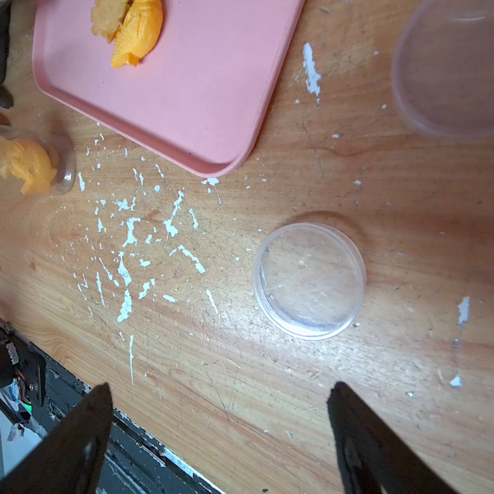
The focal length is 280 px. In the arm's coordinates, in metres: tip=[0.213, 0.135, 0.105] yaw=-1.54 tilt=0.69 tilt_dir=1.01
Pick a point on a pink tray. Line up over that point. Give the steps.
Pink tray: pixel (187, 103)
Where the gripper would land: (309, 315)
Offset right in the picture ≈ -0.096 m
Offset up in the picture ≈ 0.135 m
Picture right, in the arm's axes = (cos(yaw), sin(yaw)) = (cos(-1.54), sin(-1.54)) = (0.031, -1.000)
Picture up, in the arm's axes = (-sin(yaw), cos(yaw)) = (1.000, 0.031)
Move = offset right × picture right + offset up × picture up = -0.096 × (0.031, -1.000) + 0.135 × (1.000, 0.031) = (0.132, 0.100) m
Target = tip + move = (0.213, 0.135) + (0.132, 0.100) = (0.345, 0.235) m
Distance to move = √(0.132² + 0.100²) = 0.166 m
Lined up already (within 0.02 m)? 0.166 ≥ 0.02, so no
